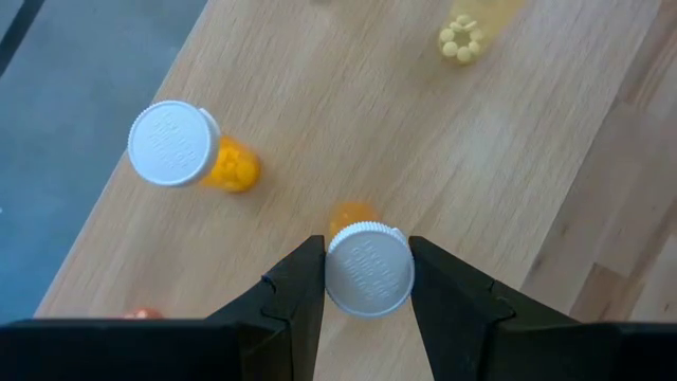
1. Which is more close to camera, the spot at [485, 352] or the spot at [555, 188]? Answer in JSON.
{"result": "spot at [485, 352]"}
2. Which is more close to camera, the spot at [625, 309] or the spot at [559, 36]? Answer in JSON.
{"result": "spot at [559, 36]"}
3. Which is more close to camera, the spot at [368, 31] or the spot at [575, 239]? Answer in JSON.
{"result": "spot at [368, 31]"}
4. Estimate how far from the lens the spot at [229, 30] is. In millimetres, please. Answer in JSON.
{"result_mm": 166}
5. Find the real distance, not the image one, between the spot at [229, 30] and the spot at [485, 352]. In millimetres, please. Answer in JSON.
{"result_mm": 171}
